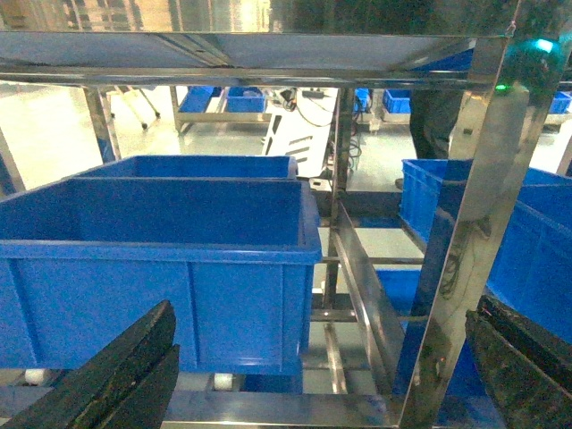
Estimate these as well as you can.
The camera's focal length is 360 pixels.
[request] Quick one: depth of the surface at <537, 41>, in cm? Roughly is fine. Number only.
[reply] 20
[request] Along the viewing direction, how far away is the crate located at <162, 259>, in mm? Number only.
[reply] 367
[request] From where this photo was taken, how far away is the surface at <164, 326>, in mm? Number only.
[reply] 92
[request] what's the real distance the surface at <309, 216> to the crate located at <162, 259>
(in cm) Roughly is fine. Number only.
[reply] 19
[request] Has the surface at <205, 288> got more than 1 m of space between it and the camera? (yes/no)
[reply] no
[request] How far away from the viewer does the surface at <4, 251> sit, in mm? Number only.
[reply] 367
